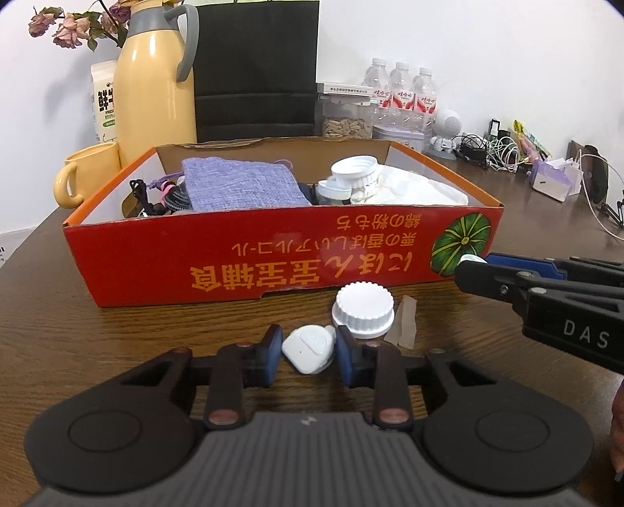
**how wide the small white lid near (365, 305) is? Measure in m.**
0.039 meters.

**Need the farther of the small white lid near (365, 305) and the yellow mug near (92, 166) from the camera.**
The yellow mug.

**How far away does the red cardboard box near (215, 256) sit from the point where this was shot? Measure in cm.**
17.2 centimeters.

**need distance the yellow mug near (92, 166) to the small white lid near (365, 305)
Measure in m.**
0.423 meters.

